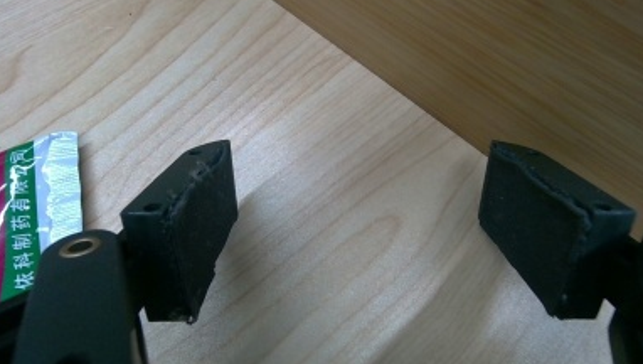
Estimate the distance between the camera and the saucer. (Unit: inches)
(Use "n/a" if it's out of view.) n/a
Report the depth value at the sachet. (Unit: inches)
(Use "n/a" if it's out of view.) 3.9 in.
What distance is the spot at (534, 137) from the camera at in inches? 3.5 in.
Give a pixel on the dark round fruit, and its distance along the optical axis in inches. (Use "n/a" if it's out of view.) n/a
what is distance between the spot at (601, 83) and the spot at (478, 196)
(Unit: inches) 1.7 in.
